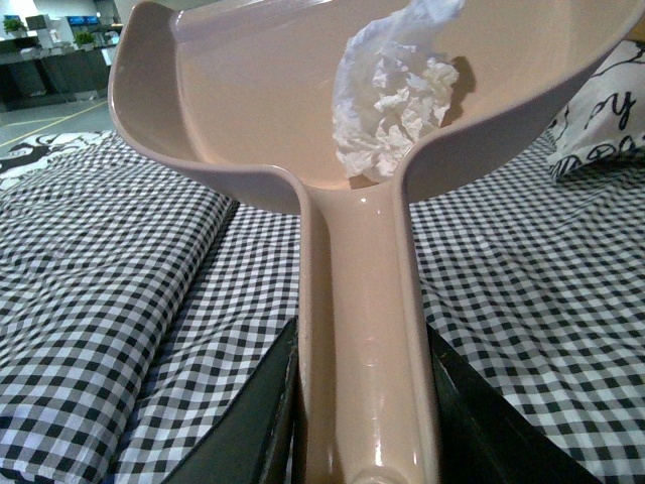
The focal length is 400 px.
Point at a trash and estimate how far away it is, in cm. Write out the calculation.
Location: (388, 101)
Endpoints: (335, 84), (451, 93)
Size in pixels = sqrt((451 - 335)^2 + (93 - 84)^2) = 116 px
Physical size ≈ 4.9 cm
Distance = focal length * physical size / size in pixels = 400 * 4.9 / 116 = 16.9 cm
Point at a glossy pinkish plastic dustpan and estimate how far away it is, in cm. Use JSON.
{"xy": [253, 101], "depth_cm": 21.3}
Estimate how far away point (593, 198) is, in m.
0.681
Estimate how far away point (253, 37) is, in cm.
22.7
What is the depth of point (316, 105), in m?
0.197
